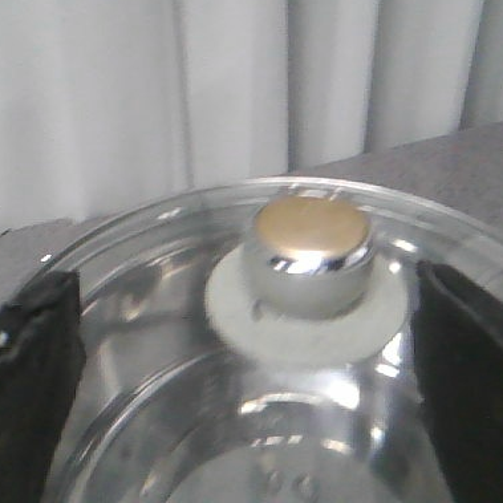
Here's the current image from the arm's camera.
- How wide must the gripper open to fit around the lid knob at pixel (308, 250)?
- I'd estimate 4.0 cm.
